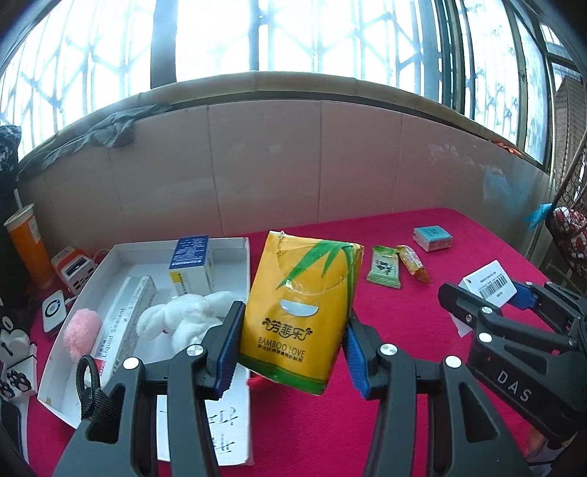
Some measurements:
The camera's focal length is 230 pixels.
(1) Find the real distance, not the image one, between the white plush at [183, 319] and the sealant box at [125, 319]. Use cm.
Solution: Around 9.5cm.
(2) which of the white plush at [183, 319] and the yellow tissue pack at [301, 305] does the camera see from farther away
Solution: The white plush.
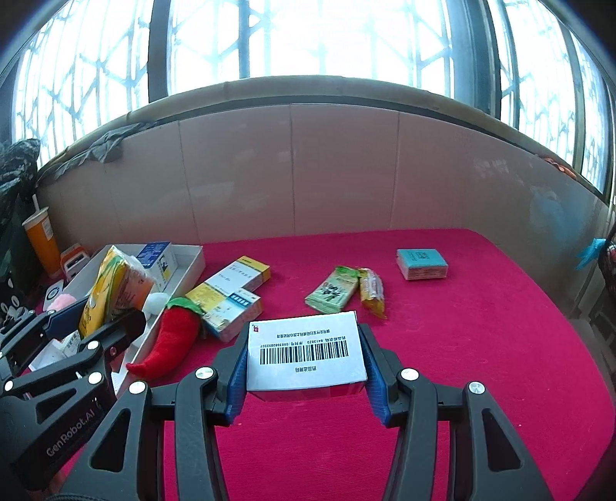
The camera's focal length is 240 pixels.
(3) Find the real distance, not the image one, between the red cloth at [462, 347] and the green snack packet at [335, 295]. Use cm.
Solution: Around 17.9cm.
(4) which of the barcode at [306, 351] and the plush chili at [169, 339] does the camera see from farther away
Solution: The plush chili.
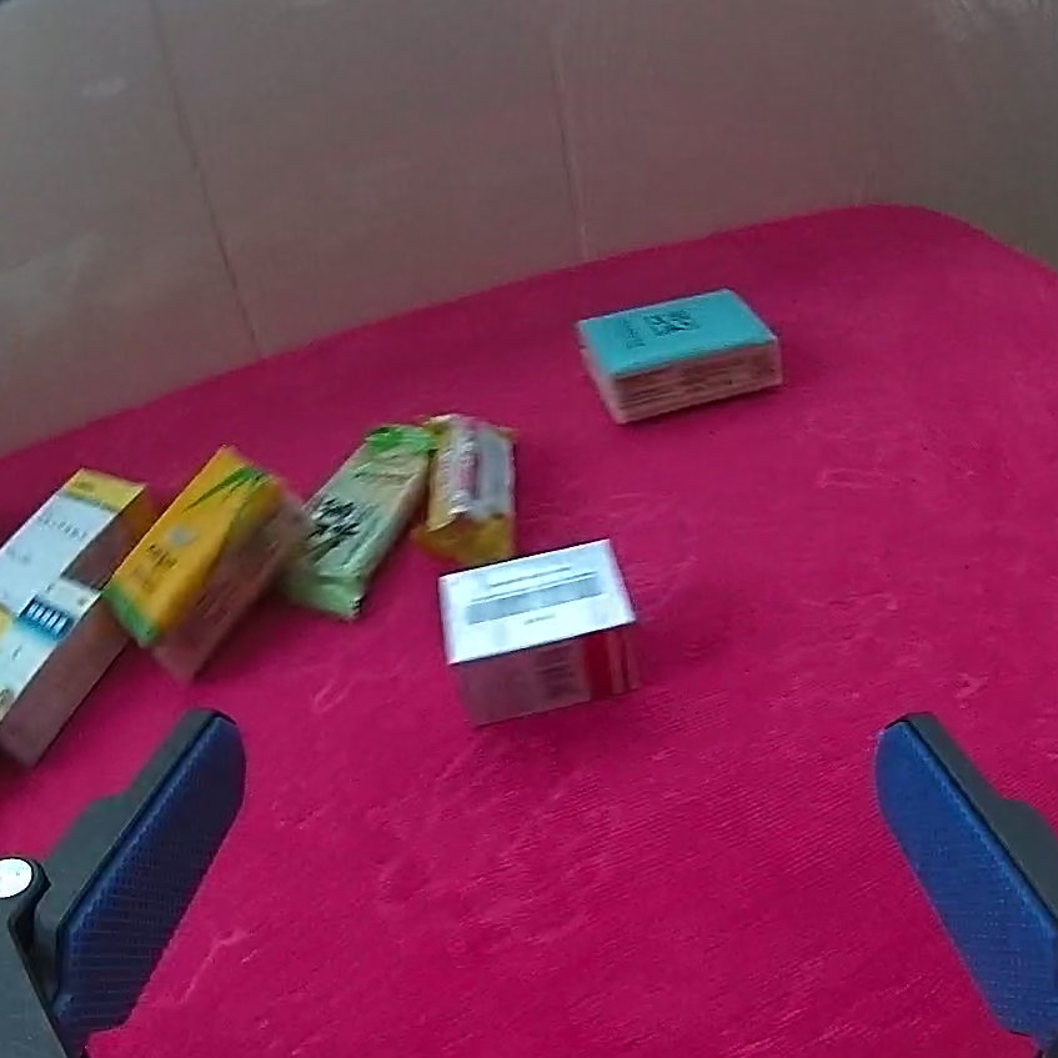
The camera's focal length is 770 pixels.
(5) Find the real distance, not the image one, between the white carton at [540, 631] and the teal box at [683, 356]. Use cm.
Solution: Around 14.7cm.
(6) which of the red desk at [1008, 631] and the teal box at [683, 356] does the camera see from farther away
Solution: The teal box.
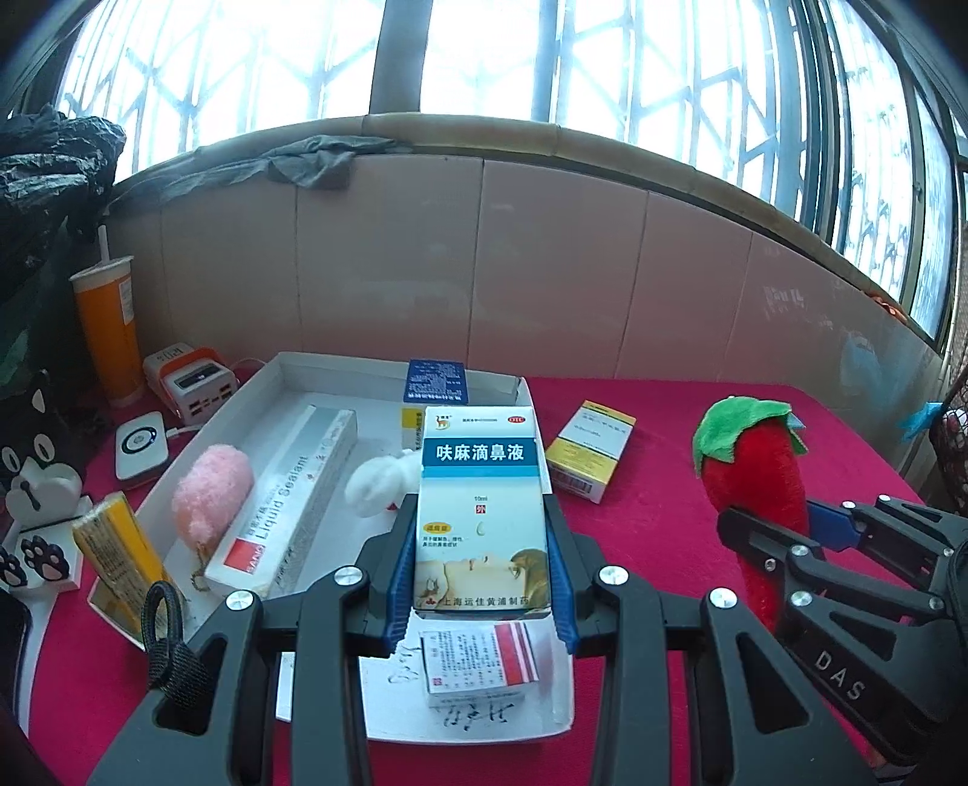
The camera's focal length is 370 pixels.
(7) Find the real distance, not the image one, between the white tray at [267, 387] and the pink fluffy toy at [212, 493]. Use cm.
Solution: Around 18.2cm.
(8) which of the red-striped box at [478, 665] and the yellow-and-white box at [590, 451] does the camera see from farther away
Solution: The yellow-and-white box.
